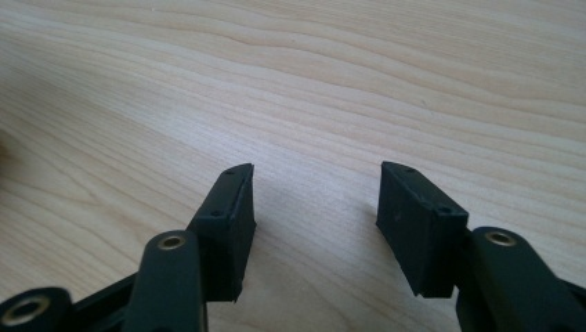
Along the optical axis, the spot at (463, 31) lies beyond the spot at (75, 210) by 54 millimeters.
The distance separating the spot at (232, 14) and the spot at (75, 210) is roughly 135 millimeters.
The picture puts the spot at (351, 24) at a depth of 173 millimeters.
